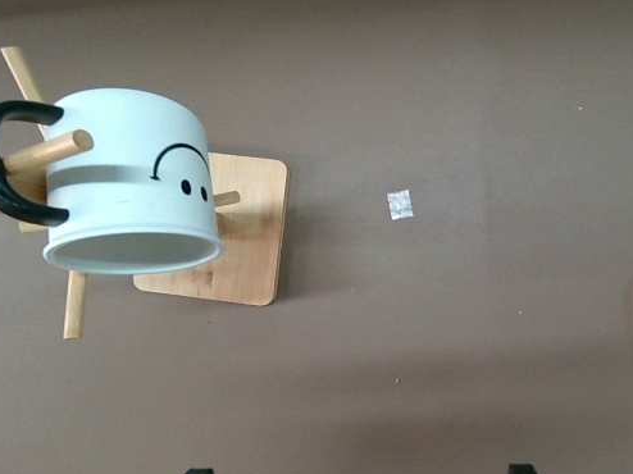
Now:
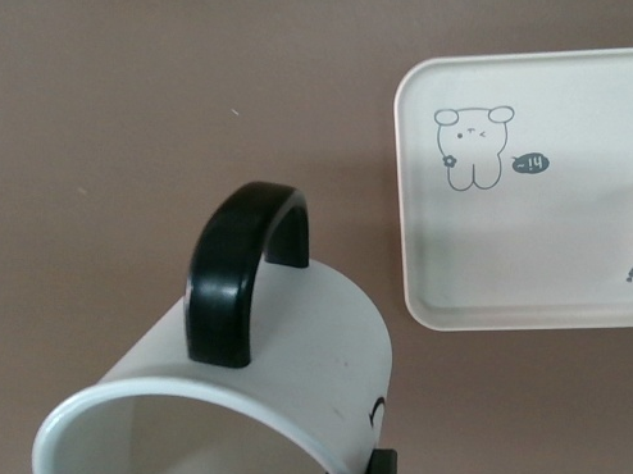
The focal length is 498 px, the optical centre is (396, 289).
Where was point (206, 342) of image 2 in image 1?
moved
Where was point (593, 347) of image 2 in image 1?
out of view
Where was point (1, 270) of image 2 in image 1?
[317, 448]
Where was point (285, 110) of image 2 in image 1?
[556, 306]
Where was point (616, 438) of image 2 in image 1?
out of view
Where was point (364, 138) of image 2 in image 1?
[615, 321]
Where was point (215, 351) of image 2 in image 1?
moved
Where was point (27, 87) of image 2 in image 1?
[370, 306]
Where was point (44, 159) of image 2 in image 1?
[371, 355]
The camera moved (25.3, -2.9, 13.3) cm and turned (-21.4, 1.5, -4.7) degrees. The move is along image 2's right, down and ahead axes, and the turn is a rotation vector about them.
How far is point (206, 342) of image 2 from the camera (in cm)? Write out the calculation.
In image 1: it moved, so can't triangulate
Depth ~ 12.2 cm
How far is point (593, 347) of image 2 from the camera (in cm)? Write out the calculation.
In image 1: out of view, so can't triangulate
Depth ~ 45.1 cm
